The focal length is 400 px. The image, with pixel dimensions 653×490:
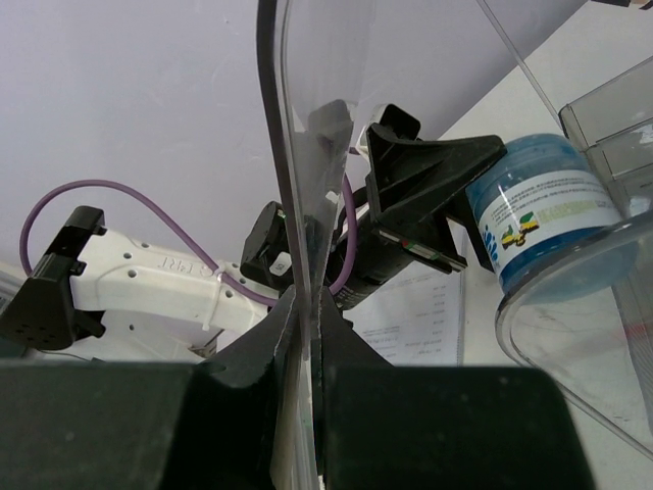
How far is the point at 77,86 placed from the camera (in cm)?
56.7

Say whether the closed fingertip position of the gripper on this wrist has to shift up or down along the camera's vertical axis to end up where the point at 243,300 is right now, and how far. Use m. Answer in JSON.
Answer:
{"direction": "down", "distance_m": 0.029}

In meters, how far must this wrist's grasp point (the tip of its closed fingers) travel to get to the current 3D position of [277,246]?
0.171

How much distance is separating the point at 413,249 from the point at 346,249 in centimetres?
7.3

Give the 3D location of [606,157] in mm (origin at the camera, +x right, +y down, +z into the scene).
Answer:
(309, -103, 436)

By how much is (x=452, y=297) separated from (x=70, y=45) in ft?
1.988

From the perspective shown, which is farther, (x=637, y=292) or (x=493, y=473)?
(x=637, y=292)

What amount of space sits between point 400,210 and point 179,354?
39.8 cm

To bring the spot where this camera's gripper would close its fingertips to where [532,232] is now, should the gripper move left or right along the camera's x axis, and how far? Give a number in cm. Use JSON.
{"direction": "right", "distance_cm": 10.4}

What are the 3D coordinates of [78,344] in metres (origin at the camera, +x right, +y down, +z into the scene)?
(-0.254, 0.095, 0.404)

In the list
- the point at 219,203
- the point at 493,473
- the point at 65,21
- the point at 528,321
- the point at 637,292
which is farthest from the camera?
the point at 219,203

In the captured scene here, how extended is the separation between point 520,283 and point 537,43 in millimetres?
620

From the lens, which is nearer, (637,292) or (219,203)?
(637,292)

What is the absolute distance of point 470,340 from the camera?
449 mm

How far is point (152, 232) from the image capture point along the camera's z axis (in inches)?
28.98

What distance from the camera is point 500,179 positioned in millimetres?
217

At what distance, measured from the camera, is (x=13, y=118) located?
1.897 feet

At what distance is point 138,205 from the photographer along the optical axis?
0.700 meters

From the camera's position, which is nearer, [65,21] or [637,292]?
[637,292]

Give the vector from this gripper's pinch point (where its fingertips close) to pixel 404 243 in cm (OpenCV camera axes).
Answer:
(5.8, -2.2, 11.8)

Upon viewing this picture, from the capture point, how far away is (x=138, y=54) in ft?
1.837

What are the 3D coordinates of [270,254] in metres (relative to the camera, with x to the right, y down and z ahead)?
(-0.045, 0.003, 0.321)

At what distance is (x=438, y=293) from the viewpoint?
1.689 feet

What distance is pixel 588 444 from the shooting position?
1.057 ft

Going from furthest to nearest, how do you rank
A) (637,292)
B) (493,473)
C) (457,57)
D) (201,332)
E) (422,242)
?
(201,332) > (457,57) > (637,292) > (422,242) > (493,473)

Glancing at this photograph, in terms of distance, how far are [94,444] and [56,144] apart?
0.731 m

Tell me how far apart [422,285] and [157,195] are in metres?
0.480
